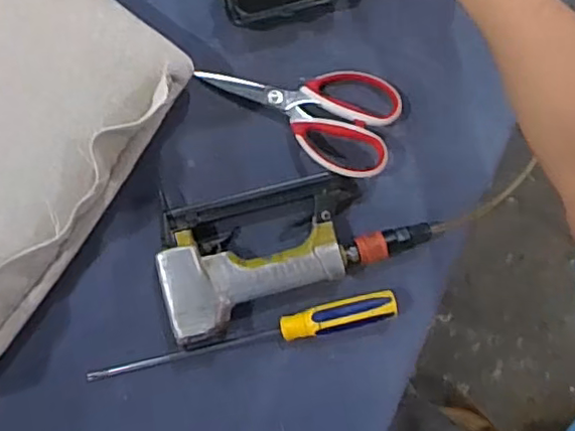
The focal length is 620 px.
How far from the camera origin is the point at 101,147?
52.9 centimetres

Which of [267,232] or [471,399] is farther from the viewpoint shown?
[471,399]

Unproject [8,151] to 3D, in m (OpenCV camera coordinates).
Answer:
(-0.230, -0.053, 0.527)

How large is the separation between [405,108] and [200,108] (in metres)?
0.20

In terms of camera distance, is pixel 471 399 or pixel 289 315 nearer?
pixel 289 315

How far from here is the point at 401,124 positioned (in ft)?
1.98

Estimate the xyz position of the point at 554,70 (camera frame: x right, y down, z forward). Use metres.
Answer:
(0.188, -0.102, 0.426)

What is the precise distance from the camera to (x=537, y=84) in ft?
1.45

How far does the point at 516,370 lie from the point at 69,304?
3.530ft

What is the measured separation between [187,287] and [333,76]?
0.24 m

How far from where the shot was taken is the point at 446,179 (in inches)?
24.21

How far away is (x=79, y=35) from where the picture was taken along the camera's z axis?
519 millimetres

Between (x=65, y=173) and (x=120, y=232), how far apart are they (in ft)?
0.28

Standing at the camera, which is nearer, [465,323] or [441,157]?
[441,157]

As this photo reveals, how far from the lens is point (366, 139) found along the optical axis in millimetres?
579

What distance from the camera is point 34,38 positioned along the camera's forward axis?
52.0cm

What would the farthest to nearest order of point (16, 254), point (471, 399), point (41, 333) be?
point (471, 399) → point (41, 333) → point (16, 254)

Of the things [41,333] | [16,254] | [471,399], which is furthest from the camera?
[471,399]

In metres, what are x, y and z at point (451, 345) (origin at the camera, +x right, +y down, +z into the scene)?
(0.366, 0.291, 1.347)

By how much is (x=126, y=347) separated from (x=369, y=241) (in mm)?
252

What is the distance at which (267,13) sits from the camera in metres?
0.57

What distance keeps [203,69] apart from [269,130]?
81mm

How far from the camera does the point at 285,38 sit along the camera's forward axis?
1.914 feet
